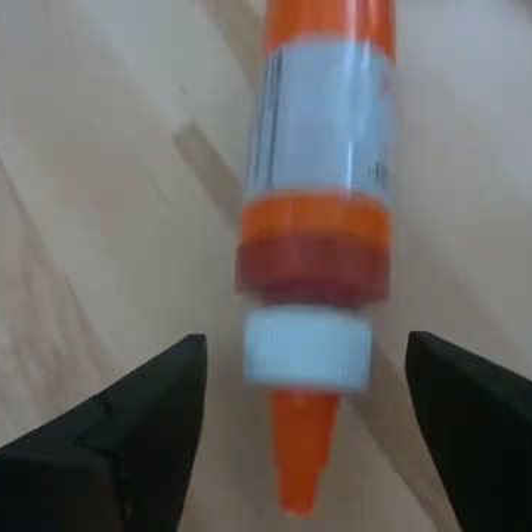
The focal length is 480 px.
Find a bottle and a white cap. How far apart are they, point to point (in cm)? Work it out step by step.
Bottle: at (314, 251), depth ≈ 9.6 cm
White cap: at (306, 342), depth ≈ 9.4 cm
Offset in the image plane ≈ 1.8 cm
Depth offset = 9.6 − 9.4 = 0.2 cm
Straight-line distance = √(offset in the image plane² + depth offset²) = √(1.8² + 0.2²) = 1.8 cm
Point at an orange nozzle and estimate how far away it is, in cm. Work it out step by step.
Position in the image: (303, 408)
Edges: (275, 453), (328, 453)
Size in the image = 328 − 275 = 53 px
Real size ≈ 1.1 cm
Depth = focal length × real size / size in the image = 480 × 1.1 / 53 = 10.0 cm
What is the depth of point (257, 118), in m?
0.112
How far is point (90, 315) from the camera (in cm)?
12.3
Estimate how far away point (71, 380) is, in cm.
11.9
